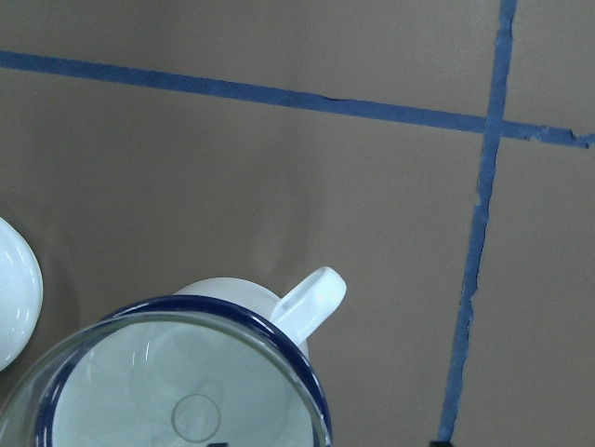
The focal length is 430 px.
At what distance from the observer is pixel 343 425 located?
25.8 cm

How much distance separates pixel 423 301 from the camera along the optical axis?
255 millimetres

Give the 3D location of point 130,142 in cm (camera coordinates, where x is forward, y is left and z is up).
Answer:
(25.2, 9.7, 4.8)

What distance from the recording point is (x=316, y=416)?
160 millimetres

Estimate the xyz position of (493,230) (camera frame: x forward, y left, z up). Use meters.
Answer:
(0.253, -0.115, -0.003)

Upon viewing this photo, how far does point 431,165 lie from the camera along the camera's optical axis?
25.2 centimetres

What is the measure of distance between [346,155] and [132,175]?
0.412 ft

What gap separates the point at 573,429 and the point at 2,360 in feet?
1.110

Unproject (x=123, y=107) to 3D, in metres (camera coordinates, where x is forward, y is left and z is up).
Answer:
(0.251, 0.102, 0.069)

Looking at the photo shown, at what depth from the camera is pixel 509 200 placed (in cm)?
25.3

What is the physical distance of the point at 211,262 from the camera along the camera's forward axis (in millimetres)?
254

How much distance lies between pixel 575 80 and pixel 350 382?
8.68 inches

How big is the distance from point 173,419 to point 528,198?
0.222 m

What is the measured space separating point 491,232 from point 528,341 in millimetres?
69

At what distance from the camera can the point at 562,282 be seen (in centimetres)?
25.4

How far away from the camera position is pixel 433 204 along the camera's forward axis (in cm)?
25.3

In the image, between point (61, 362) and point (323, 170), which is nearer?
point (61, 362)

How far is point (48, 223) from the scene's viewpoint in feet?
0.832

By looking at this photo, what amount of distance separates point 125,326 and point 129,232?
0.341 feet

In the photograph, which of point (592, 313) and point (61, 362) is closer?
point (61, 362)
